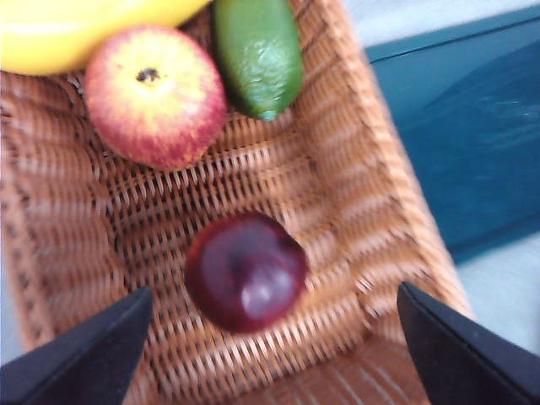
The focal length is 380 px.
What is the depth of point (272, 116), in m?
0.222
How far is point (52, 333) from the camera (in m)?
0.167
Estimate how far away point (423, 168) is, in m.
0.268
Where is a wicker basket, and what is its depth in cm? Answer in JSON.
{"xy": [99, 225], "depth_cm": 21.8}
